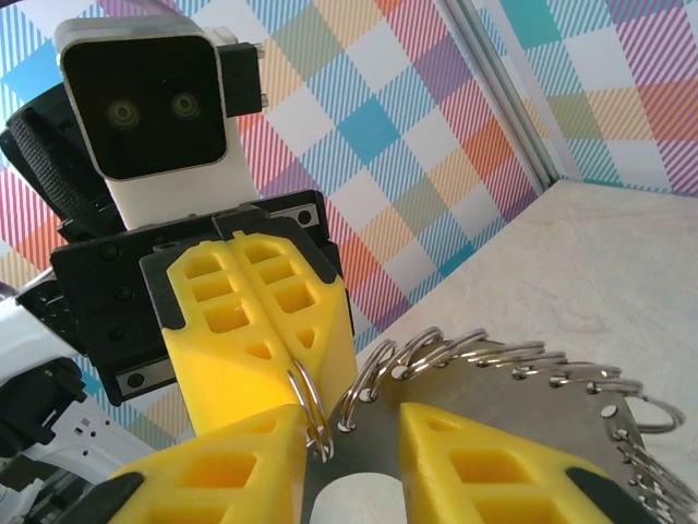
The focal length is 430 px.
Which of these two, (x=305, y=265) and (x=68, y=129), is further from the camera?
(x=68, y=129)

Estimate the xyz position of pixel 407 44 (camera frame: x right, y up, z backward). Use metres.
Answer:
(0.110, 0.379, -0.737)

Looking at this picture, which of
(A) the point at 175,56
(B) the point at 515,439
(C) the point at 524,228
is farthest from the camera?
(C) the point at 524,228

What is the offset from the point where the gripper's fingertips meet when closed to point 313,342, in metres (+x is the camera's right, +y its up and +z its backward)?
(-0.009, 0.016, -0.013)

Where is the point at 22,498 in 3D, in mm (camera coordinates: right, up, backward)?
(-878, -641, -1162)

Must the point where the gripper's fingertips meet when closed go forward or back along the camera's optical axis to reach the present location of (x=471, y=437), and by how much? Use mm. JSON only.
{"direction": "back", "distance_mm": 19}

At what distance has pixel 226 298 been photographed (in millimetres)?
117

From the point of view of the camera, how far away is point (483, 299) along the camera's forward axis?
2.291 feet

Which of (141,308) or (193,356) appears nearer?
(193,356)

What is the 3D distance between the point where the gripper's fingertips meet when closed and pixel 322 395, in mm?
10

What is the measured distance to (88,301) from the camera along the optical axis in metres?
0.143

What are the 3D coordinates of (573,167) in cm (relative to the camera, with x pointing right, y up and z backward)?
(43.1, 18.0, -80.0)

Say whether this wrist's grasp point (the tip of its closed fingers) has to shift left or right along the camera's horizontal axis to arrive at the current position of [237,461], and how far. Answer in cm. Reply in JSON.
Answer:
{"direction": "left", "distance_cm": 1.9}

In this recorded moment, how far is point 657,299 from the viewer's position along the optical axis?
506mm

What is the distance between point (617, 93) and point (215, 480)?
725 millimetres

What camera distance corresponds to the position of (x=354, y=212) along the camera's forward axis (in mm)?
793

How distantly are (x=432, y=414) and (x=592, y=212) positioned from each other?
73.1 cm

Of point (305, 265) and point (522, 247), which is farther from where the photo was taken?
point (522, 247)

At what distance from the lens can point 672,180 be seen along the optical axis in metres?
0.624

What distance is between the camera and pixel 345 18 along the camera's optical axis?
69.9 centimetres

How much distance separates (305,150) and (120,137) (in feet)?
2.058

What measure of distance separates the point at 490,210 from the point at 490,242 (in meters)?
0.099

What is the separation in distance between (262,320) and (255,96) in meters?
0.085

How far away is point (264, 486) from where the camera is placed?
6.1 centimetres

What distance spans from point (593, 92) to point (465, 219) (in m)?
0.312

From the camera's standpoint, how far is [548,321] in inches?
22.98

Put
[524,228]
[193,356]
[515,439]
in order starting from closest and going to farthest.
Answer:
[515,439]
[193,356]
[524,228]
